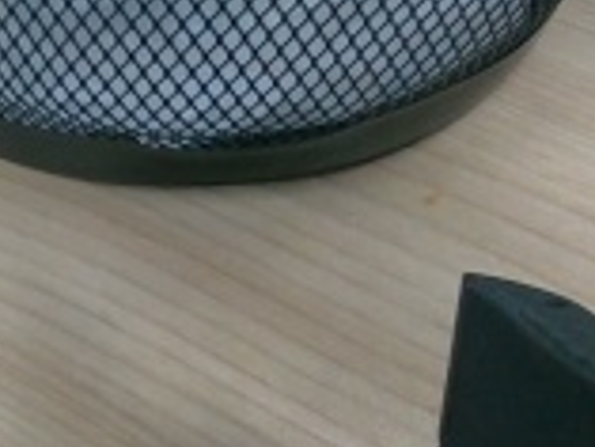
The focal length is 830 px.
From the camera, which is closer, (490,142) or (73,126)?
(73,126)

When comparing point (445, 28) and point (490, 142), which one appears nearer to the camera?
point (445, 28)

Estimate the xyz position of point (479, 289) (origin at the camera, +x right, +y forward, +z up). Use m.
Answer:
(0.020, 0.099, -0.008)

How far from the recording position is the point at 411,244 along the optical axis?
0.552ft

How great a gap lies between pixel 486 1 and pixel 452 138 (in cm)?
3.6

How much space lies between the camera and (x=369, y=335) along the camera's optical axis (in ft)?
0.51

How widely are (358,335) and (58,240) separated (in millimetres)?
59

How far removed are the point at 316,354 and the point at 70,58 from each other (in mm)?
68

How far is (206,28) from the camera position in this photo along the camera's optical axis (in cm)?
13.8

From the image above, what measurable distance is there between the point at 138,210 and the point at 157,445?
5.0cm

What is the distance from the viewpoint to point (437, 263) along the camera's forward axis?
16.6cm

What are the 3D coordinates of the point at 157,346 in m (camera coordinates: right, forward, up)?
(-0.025, 0.147, -0.022)

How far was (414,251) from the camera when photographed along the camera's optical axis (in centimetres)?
16.7

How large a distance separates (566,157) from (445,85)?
0.04 metres

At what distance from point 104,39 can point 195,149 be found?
2.9 centimetres

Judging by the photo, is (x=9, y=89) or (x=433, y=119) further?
(x=433, y=119)

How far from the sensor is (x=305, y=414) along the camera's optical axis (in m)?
0.14

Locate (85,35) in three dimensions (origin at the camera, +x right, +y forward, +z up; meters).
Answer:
(-0.036, 0.137, 0.032)

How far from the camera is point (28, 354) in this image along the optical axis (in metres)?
0.14

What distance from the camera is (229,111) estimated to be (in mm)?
152

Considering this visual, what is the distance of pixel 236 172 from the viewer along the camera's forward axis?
0.540 feet
